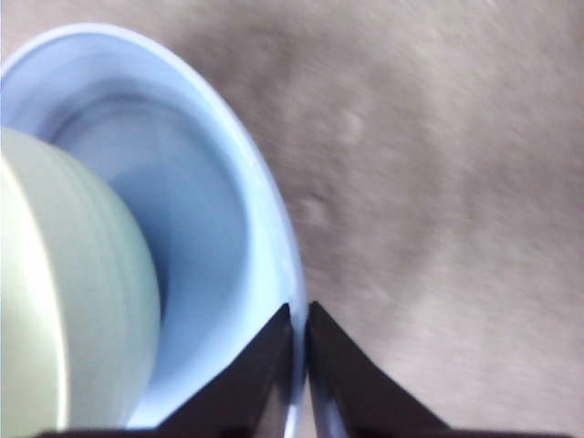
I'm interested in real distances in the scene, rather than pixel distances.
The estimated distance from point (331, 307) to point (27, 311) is 139 mm.
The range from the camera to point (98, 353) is 112 mm.
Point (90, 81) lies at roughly 166 mm from the camera.
